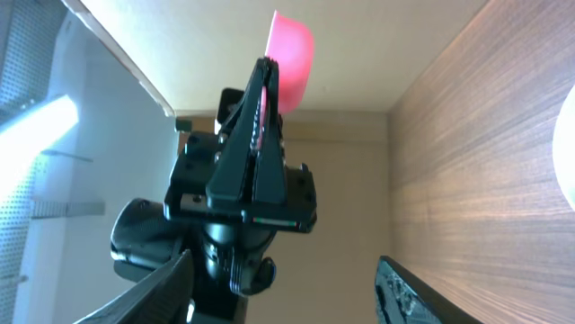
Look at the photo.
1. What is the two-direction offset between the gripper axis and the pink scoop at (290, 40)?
0.3 cm to the right, 6.4 cm up
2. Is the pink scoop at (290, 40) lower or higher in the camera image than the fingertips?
higher
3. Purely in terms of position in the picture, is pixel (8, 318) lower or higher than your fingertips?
lower
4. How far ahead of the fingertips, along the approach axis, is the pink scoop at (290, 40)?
14.8 cm
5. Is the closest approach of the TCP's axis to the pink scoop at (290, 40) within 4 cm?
no
